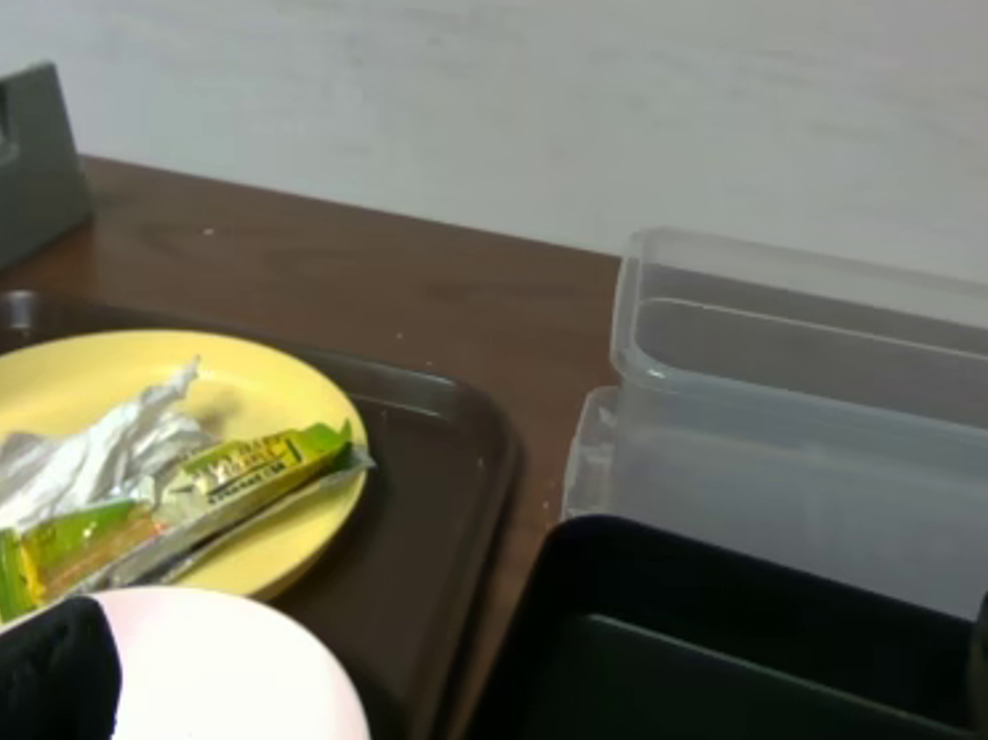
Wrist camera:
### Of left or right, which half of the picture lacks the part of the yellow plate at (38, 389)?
Right

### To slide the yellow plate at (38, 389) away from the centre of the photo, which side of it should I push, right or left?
Right

